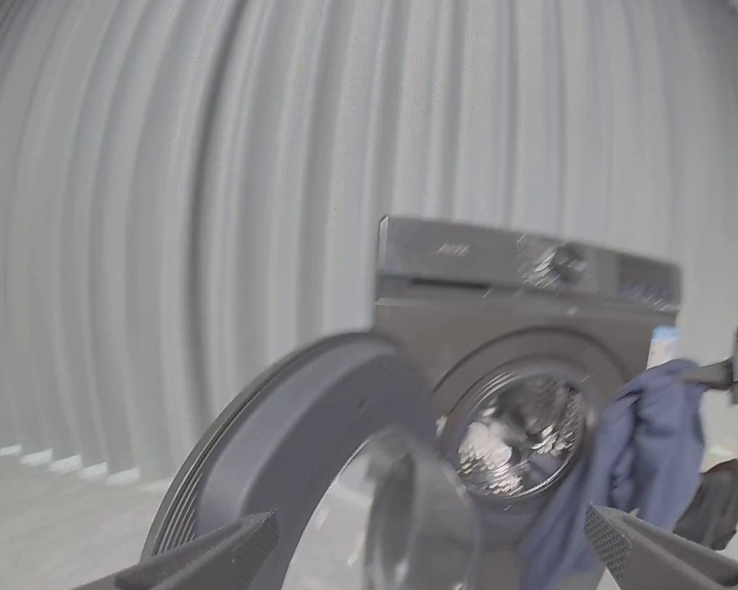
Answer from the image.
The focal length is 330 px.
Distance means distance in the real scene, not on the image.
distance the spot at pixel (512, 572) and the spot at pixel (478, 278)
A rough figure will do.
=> roughly 616 millimeters
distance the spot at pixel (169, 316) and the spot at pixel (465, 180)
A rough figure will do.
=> roughly 1015 millimeters
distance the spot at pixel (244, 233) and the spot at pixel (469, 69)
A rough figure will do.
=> roughly 893 millimeters
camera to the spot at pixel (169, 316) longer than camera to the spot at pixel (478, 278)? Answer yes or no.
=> yes
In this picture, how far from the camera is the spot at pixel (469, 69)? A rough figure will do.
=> roughly 973 millimeters
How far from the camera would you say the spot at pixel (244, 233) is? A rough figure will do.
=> roughly 985 millimeters
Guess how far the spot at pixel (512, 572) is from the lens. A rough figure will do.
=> roughly 483 millimeters
